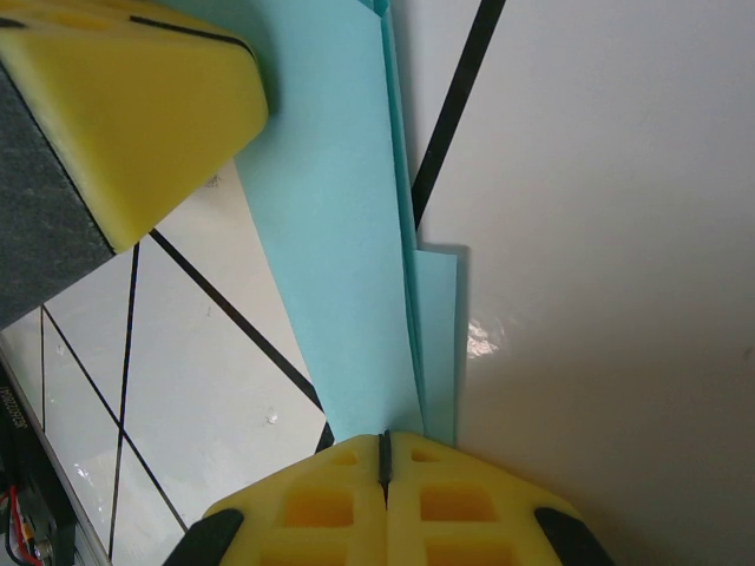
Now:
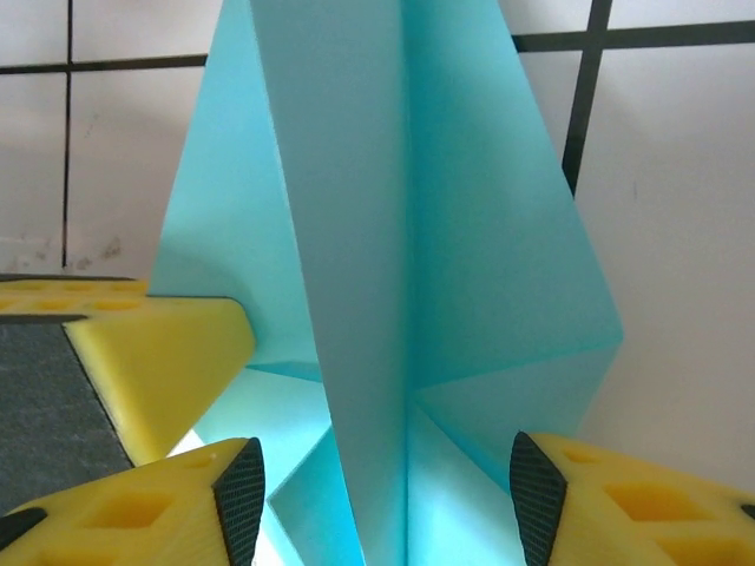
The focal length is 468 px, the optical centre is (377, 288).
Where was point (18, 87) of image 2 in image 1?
out of view
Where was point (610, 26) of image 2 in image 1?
out of view
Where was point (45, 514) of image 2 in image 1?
on the gripper
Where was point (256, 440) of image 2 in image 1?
on the gripper
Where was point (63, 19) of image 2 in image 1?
out of view
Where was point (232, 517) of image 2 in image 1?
on the gripper
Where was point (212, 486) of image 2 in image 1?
on the gripper
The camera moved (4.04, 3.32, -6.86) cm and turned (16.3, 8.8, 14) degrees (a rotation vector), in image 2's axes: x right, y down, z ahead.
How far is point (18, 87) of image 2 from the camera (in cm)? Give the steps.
Match in image 1: out of view, so can't triangulate
Depth ≈ 20.9 cm
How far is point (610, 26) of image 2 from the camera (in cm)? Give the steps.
Match in image 1: out of view, so can't triangulate
Depth ≈ 9.5 cm
